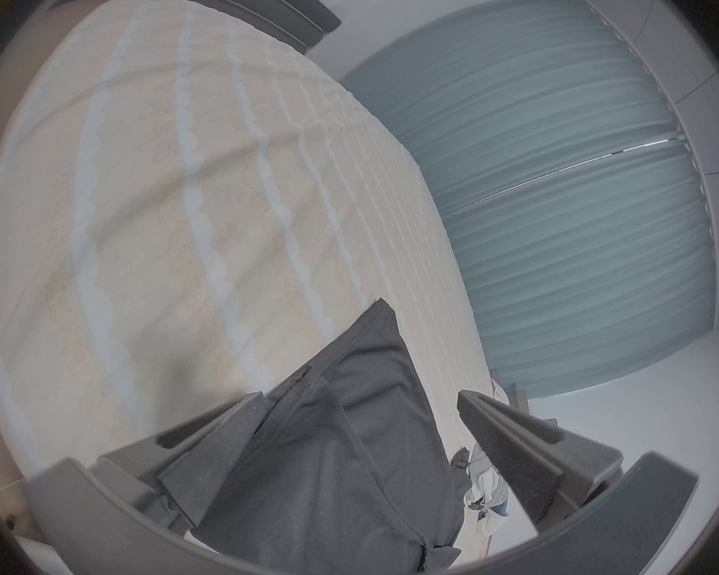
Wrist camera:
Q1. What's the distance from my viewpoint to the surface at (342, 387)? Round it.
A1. ~7 inches

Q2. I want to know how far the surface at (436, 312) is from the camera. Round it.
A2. ~20 inches

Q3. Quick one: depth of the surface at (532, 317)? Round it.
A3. ~51 inches

